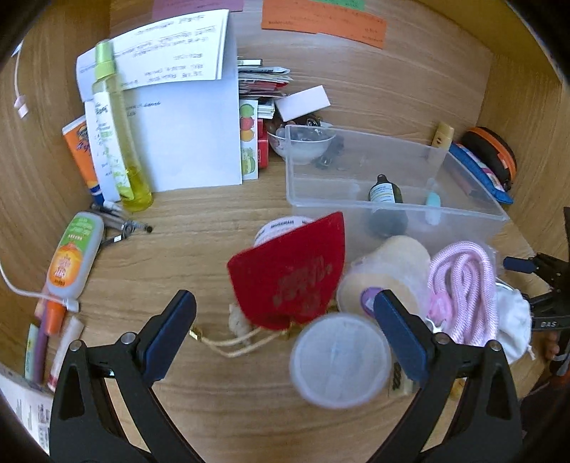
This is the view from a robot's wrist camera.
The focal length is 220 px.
In this image, the depth of the point at (187,383) is roughly 11.4 centimetres.
The point at (195,398) sits 10.8 centimetres from the camera.
Depth comparison of the point at (118,286) and the point at (150,248): the farther is the point at (150,248).
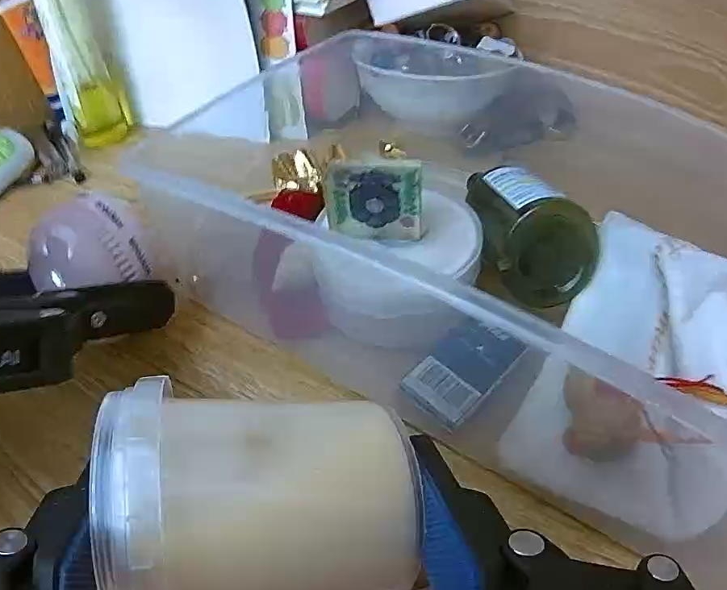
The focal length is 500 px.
In this image, the depth of the point at (85,346) is roughly 19.6 centimetres.
The point at (448,87) sits 24.5 centimetres from the camera.
Depth comparison of the point at (531,579) and the point at (406,41): the farther is the point at (406,41).
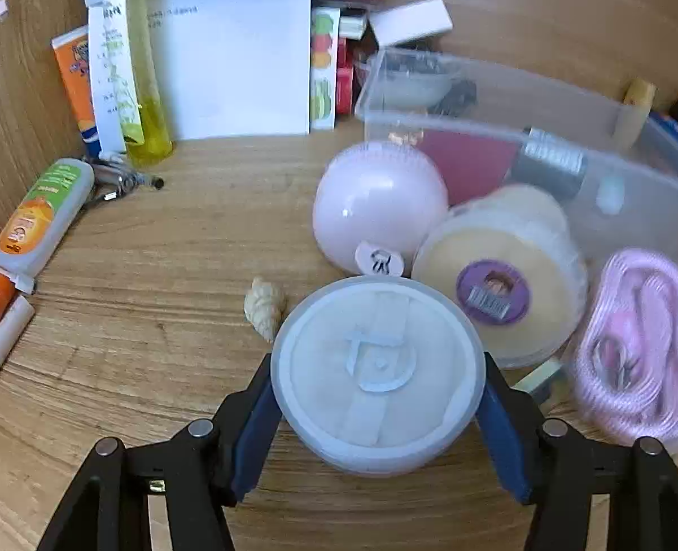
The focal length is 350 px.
In this image, the depth of the point at (291,403) is roughly 9.1 centimetres.
The point at (151,335) sits 14.8 centimetres from the camera.
Depth comparison of the point at (655,432) and the point at (133,157): the farther is the point at (133,157).
